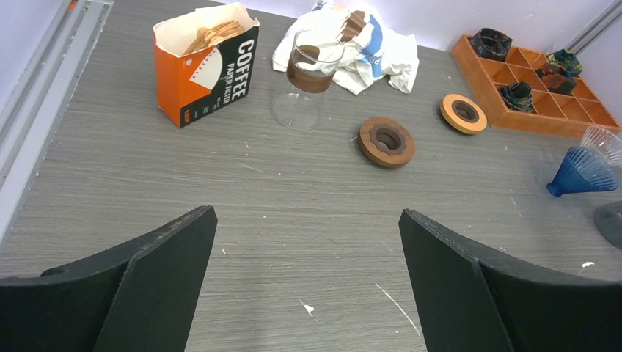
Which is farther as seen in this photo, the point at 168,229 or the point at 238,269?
the point at 238,269

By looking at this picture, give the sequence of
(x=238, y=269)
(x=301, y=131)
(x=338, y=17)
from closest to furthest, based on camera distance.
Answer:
(x=238, y=269) → (x=301, y=131) → (x=338, y=17)

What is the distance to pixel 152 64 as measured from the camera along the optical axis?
0.510m

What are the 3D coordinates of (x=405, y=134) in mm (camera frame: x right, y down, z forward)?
(163, -75, 544)

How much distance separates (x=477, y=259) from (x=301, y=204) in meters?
0.366

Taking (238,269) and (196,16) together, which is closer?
(238,269)

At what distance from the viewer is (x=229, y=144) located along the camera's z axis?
0.466 metres

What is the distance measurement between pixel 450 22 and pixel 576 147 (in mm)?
403

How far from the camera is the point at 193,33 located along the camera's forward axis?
40.6cm

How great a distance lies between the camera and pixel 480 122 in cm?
63.2

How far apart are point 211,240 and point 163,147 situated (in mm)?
335

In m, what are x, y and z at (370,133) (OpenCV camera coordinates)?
(0.098, -0.073, 0.521)

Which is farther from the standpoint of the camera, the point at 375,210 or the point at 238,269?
the point at 375,210

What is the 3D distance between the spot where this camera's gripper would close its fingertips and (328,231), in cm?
29.1

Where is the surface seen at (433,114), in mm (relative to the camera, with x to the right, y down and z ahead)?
(250, -129, 642)

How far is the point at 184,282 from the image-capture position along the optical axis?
0.373 feet

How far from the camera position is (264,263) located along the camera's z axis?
386 millimetres

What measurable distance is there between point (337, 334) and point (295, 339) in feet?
0.166

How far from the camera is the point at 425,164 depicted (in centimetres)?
55.7

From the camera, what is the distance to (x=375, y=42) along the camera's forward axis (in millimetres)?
582

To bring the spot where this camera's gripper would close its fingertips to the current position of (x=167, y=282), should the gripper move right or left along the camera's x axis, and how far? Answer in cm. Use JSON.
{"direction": "left", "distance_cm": 4.3}

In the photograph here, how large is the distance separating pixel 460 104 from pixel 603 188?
28.0 cm

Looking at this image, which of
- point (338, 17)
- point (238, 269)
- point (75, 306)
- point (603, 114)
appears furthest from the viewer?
point (603, 114)

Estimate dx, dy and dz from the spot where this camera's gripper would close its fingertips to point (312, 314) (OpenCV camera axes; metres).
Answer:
(0.004, 0.142, 0.220)

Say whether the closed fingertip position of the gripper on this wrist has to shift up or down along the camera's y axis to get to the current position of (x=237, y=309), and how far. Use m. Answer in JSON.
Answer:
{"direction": "down", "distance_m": 0.128}

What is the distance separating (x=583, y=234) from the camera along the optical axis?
0.573 m

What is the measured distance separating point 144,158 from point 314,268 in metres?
0.266
